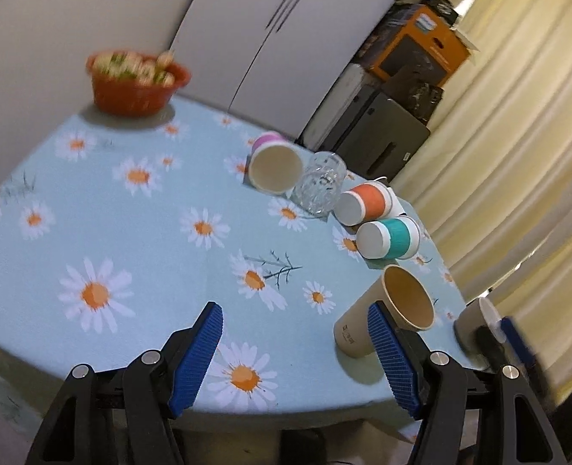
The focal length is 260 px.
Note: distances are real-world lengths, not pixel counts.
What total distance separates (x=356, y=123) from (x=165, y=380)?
1362 mm

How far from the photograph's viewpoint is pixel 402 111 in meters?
1.08

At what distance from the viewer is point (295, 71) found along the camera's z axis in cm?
136.9

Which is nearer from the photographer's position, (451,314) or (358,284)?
(358,284)

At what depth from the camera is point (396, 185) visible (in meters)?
1.34

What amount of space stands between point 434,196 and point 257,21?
4.382 feet

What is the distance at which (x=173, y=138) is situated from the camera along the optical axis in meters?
0.35

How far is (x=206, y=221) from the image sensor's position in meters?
0.28

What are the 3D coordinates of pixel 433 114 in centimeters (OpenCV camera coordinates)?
(80.6, -66.0, 118.7)

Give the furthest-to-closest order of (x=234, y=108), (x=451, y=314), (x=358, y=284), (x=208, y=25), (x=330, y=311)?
1. (x=234, y=108)
2. (x=208, y=25)
3. (x=451, y=314)
4. (x=358, y=284)
5. (x=330, y=311)

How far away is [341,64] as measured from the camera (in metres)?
1.35

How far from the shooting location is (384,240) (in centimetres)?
35.1

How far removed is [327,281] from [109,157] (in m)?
0.31

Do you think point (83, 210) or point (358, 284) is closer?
point (83, 210)

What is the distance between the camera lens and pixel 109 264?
0.604 ft

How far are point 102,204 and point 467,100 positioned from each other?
149.4 centimetres

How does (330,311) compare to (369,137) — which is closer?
(330,311)

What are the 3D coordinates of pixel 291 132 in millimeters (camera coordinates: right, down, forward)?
(33, -662, 1669)

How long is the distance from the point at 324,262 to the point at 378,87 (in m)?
1.25

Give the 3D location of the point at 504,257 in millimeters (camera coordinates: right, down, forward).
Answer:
(813, 87, 730)

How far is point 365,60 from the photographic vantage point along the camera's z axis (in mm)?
1219

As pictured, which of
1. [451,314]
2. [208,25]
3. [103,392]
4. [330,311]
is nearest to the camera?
[103,392]

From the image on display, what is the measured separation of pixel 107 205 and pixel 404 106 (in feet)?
4.32
